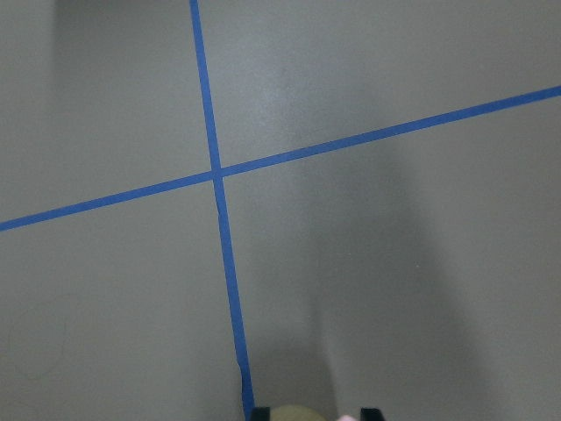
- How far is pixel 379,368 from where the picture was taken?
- I'd say 332 mm.
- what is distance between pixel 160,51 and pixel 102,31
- About 90 mm apart.
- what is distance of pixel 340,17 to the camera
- Roughly 446 mm.
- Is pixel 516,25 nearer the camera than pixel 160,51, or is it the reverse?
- Pixel 516,25 is closer to the camera.
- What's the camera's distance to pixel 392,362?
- Maybe 332 mm.
